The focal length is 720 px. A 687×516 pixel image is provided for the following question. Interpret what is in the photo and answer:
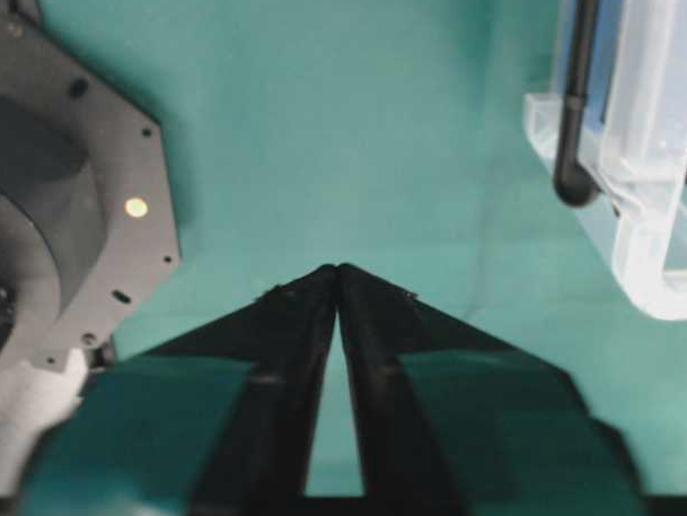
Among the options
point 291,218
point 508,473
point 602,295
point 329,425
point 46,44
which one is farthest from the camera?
point 329,425

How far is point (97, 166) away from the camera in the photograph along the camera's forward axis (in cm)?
39.5

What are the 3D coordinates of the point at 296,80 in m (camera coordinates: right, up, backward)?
(-0.025, 0.095, -0.383)

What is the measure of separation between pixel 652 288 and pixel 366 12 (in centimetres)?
19.6

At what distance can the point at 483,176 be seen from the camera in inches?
16.47

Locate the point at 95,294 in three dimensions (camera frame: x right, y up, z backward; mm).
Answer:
(-151, -22, -435)

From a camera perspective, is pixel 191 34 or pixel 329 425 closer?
pixel 191 34

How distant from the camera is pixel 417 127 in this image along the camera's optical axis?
0.400 metres

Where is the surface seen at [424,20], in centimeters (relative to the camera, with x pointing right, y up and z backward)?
(4.2, 12.2, -37.0)

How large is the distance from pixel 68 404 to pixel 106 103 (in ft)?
1.012

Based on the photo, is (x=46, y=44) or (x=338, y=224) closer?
(x=46, y=44)

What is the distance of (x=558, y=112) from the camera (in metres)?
0.372

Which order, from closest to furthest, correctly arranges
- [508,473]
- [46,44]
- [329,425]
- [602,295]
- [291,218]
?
1. [508,473]
2. [46,44]
3. [291,218]
4. [602,295]
5. [329,425]

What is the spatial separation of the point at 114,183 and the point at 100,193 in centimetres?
1.1

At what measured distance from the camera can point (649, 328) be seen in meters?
0.487

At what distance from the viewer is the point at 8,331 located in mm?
357

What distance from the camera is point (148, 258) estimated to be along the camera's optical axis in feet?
1.383

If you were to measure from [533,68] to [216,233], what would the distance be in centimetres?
20.2

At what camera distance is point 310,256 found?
1.448 feet

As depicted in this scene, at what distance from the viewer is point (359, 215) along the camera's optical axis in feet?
1.401

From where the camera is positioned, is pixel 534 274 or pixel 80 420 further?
pixel 534 274

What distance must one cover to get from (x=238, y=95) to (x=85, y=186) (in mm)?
101
